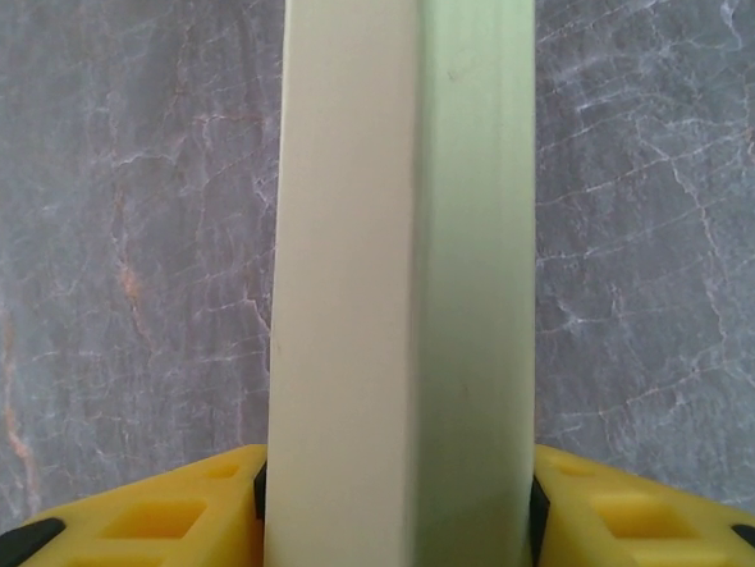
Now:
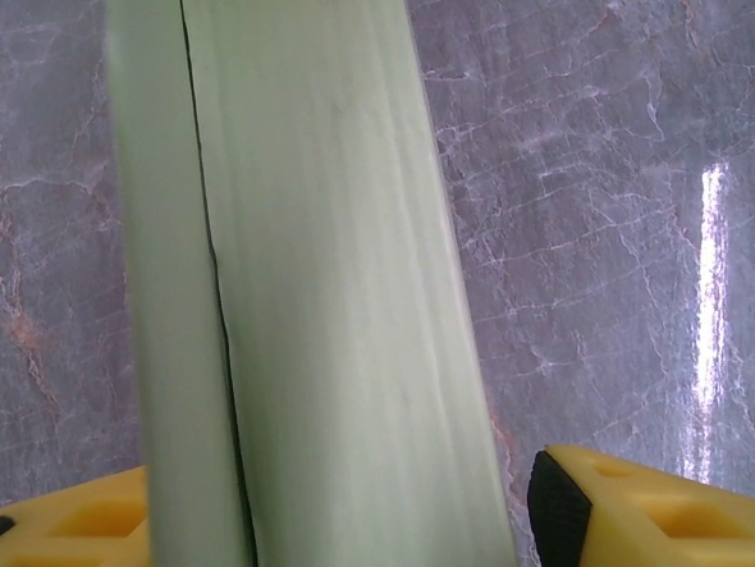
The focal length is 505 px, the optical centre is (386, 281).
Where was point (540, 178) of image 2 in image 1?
[578, 111]
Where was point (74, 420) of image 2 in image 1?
[161, 357]
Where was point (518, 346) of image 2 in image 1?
[544, 300]
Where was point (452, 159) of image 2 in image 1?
hidden
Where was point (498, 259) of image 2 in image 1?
hidden
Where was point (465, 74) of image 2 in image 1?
hidden
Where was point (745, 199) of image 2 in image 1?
out of view
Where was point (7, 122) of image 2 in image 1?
[120, 109]
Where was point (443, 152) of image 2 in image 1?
hidden
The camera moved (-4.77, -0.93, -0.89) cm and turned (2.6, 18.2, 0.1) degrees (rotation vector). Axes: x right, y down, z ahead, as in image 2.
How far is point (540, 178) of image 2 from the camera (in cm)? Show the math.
In image 1: (578, 111)
Lens distortion: small
Corrected for the turn = (578, 111) rotated by (-2.6, -18.2, -0.1) degrees = (407, 146)
Parallax in x = 407 − 540 = -133 px
Pixels from centre = 407 − 386 = 21 px
Depth = (focal length × move right − pixels from centre × move ahead) / parallax = (505 × (-4.77) − 21 × (-0.89)) / (-133) = (-2408.85 − (-18.69)) / (-133) = -2390.16 / (-133) = 18.0 cm
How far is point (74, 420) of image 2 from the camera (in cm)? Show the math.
In image 1: (161, 357)
Lens distortion: small
Corrected for the turn = (161, 357) rotated by (-2.6, -18.2, -0.1) degrees = (-76, 402)
Parallax in x = -76 − 74 = -150 px
Pixels from centre = -76 − 386 = -462 px
Depth = (focal length × move right − pixels from centre × move ahead) / parallax = (505 × (-4.77) − (-462) × (-0.89)) / (-150) = (-2408.85 − 411.18) / (-150) = -2820.03 / (-150) = 18.8 cm
